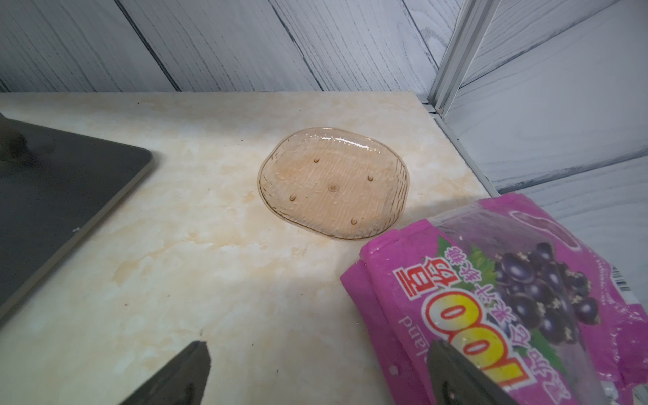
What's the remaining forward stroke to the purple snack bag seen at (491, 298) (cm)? 2.4 cm
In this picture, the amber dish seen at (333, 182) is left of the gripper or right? Right
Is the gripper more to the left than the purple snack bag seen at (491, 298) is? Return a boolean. True
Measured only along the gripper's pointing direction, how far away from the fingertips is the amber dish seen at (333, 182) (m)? 0.158 m
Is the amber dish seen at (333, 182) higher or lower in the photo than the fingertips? Higher
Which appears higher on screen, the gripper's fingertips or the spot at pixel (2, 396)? The gripper's fingertips
